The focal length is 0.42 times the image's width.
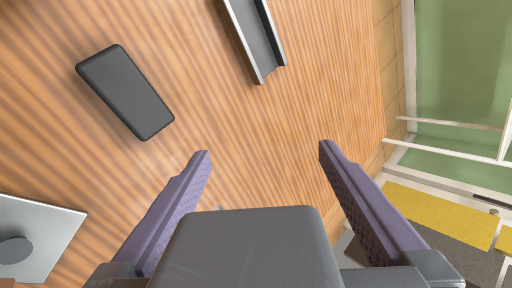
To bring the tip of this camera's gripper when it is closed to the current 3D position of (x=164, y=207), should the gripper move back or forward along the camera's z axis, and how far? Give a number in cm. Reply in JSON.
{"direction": "back", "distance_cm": 6.3}

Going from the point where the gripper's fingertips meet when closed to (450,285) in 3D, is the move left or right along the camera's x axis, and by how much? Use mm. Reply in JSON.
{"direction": "right", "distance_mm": 47}

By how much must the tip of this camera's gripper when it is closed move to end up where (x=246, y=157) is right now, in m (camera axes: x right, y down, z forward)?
(-0.023, 0.016, 0.237)

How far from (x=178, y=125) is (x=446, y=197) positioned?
9.149ft

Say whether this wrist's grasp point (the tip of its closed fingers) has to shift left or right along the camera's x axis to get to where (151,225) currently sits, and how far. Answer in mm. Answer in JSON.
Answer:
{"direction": "left", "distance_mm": 50}

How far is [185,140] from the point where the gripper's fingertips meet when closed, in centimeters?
19.4

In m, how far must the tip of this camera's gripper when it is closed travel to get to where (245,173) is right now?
0.250

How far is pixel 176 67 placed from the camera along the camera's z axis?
298 mm

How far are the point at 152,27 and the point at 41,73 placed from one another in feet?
0.403

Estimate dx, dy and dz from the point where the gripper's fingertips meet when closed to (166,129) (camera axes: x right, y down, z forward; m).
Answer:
(-0.129, -0.028, 0.139)

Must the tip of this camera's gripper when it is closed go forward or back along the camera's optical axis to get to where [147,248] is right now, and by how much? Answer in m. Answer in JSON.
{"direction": "back", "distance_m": 0.084}

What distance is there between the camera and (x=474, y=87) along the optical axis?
7.194ft

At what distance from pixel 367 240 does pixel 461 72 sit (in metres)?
2.971

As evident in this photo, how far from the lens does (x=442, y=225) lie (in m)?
1.879

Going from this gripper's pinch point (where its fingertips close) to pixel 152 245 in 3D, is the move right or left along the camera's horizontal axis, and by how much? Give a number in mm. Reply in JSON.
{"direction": "left", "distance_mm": 45}

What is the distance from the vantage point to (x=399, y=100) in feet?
8.602

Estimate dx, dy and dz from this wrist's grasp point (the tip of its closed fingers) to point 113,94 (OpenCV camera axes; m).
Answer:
(-0.154, -0.060, 0.065)

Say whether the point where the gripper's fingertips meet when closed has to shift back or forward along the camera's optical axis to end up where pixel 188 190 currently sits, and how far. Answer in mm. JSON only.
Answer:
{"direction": "back", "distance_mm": 46}

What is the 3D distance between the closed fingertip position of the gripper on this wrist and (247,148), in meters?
0.235

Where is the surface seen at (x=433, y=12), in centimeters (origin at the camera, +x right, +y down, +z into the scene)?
(161.8, -119.9, 203.7)
